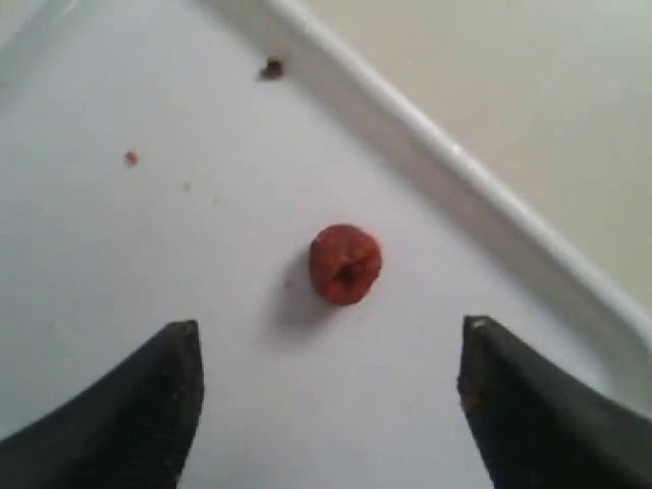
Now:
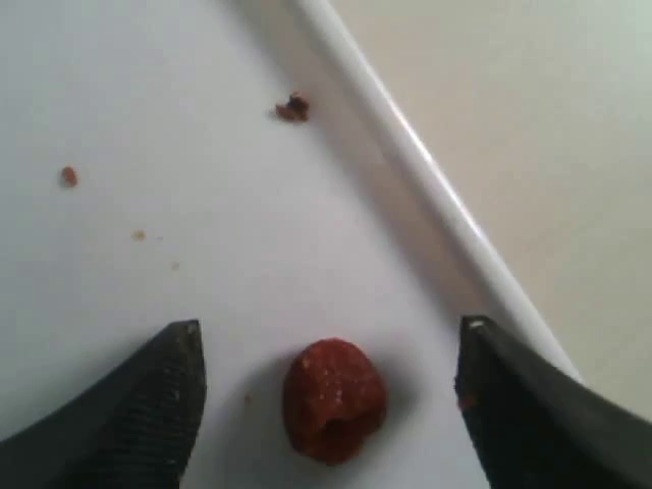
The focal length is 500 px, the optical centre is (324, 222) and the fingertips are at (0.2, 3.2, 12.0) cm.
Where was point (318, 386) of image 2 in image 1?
[330, 249]
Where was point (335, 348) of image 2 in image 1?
[339, 227]
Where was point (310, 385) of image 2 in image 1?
[324, 250]
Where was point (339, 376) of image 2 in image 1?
[343, 240]
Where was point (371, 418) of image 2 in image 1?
[370, 266]
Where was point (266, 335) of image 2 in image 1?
[290, 235]
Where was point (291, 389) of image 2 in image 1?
[313, 258]
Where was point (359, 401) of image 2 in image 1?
[358, 252]
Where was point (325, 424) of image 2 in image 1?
[338, 268]
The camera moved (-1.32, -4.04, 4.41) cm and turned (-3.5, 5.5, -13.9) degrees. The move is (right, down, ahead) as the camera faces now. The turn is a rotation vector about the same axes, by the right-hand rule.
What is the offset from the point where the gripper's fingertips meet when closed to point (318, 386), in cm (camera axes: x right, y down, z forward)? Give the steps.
Same point in image 1: (330, 249)
Lens distortion: small
Without the rotation = (330, 249) rotated by (3.5, -5.5, 13.9) degrees = (279, 214)
Disparity in y = 214 - 386 = -172 px
Pixels from centre = 214 - 222 = -8 px
Depth = (focal length * move down - pixels from centre * move ahead) / disparity = (500 * (-4.04) - (-8) * 4.41) / (-172) = (-2020 - (-35.28)) / (-172) = -1984.72 / (-172) = 11.5 cm
Right of the camera = (x - centre x) * depth / focal length = (318 - 324) * 11.5 / 500 = -0.1 cm
Down from the camera = (y - centre y) * depth / focal length = (386 - 222) * 11.5 / 500 = 3.8 cm
From the fingertips = (right, down, depth) - fingertips = (-0.1, 3.8, 11.5) - (0.2, 3.2, 12.0) = (-0.3, 0.6, -0.5) cm
If I closed now, would that point be between the fingertips? yes
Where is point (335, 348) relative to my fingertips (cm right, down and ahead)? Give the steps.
Same point in image 1: (339, 227)
Lens distortion: small
Without the rotation = (339, 227) rotated by (3.5, -5.5, 13.9) degrees = (293, 194)
Disparity in y = 194 - 348 = -154 px
Pixels from centre = 194 - 222 = -28 px
Depth = (focal length * move down - pixels from centre * move ahead) / disparity = (500 * (-4.04) - (-28) * 4.41) / (-154) = (-2020 - (-123.48)) / (-154) = -1896.52 / (-154) = 12.3 cm
Right of the camera = (x - centre x) * depth / focal length = (335 - 324) * 12.3 / 500 = 0.3 cm
Down from the camera = (y - centre y) * depth / focal length = (348 - 222) * 12.3 / 500 = 3.1 cm
From the fingertips = (right, down, depth) - fingertips = (0.3, 3.1, 12.3) - (0.2, 3.2, 12.0) = (0.1, -0.1, 0.3) cm
If I closed now, would that point be between the fingertips? yes
